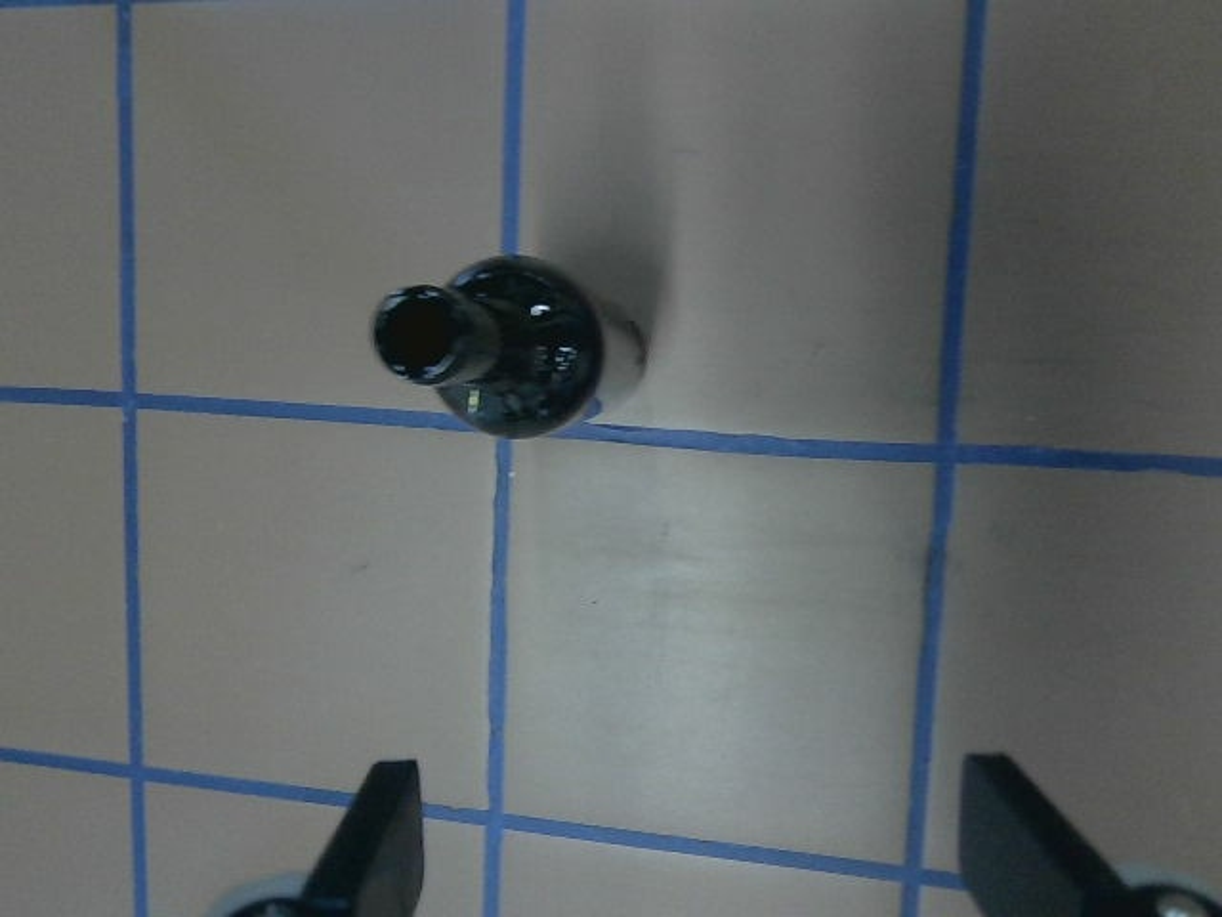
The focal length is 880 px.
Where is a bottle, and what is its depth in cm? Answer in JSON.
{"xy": [520, 352], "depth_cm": 29.4}
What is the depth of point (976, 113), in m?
0.45
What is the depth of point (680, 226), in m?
0.48
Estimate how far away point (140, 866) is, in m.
0.57
